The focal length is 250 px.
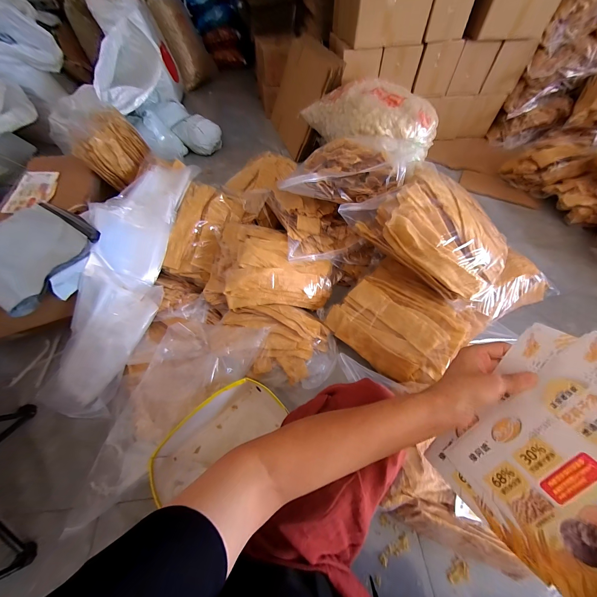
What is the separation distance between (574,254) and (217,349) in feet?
4.923

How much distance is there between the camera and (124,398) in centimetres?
73.8

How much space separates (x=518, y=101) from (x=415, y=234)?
1.501 meters

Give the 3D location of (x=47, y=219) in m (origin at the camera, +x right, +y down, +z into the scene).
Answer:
(-0.864, -0.271, 0.872)

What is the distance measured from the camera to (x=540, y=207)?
49.14 inches

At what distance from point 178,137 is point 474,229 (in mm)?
1550

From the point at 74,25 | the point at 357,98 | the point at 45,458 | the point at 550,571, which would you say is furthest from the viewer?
the point at 74,25

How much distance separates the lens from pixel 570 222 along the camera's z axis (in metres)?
1.161

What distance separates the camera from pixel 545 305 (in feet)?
3.111

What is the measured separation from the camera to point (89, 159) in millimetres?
939

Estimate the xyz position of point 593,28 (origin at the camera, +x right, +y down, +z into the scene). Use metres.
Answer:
(1.403, -1.285, 1.205)

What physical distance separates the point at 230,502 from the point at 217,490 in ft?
0.054

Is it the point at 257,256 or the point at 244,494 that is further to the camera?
the point at 257,256

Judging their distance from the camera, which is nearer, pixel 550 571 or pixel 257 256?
pixel 550 571

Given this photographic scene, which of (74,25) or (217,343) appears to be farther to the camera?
(74,25)

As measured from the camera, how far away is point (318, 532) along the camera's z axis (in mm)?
337

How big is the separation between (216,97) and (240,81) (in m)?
0.255

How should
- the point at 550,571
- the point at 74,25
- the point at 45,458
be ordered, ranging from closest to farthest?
the point at 550,571, the point at 45,458, the point at 74,25

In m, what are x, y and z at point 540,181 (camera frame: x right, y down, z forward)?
(1.178, -0.567, 1.234)

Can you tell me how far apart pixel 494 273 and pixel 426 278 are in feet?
0.622

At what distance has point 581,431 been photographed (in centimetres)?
24.9

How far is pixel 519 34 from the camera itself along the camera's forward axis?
1209 mm

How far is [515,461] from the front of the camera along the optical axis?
27.1 centimetres
